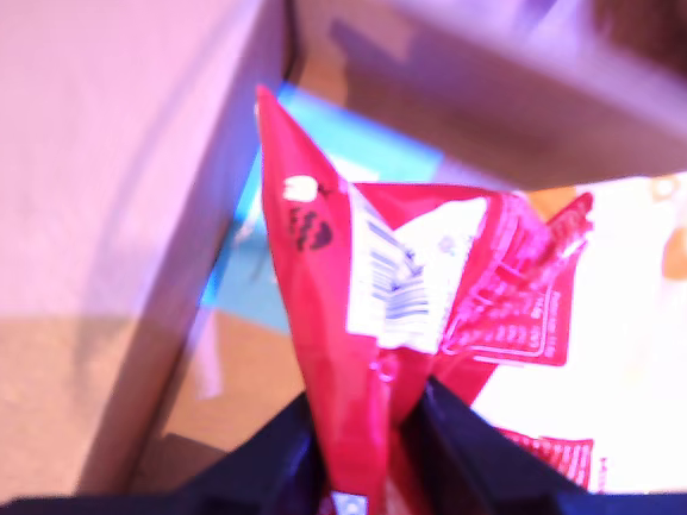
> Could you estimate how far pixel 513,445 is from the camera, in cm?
9.2 centimeters
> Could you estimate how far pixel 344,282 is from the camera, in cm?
8.7 centimeters
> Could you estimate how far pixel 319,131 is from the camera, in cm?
20.9 centimeters
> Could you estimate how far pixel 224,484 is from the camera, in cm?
8.2 centimeters
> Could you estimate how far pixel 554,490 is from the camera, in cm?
7.7 centimeters
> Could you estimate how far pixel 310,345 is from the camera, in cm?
8.7 centimeters
